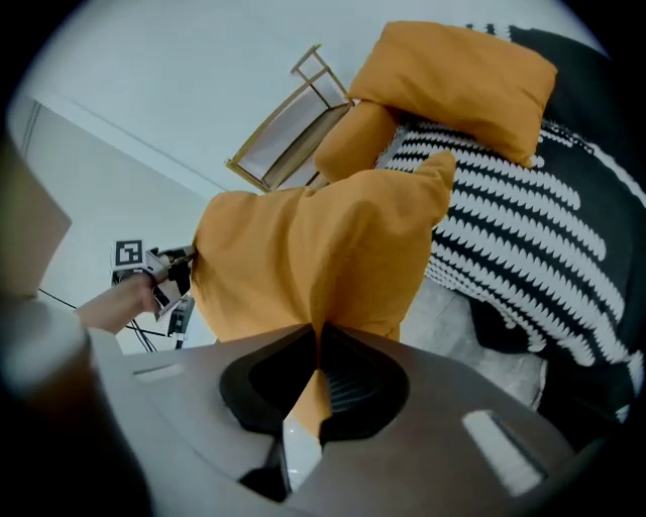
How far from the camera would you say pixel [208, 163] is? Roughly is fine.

Around 67 cm.

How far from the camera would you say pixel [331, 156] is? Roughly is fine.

Around 36 cm.

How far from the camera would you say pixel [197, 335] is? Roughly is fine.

Around 125 cm.

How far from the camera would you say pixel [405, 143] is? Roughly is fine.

Around 38 cm.

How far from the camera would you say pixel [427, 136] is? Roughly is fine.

Around 33 cm.

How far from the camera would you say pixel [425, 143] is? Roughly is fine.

Around 33 cm.

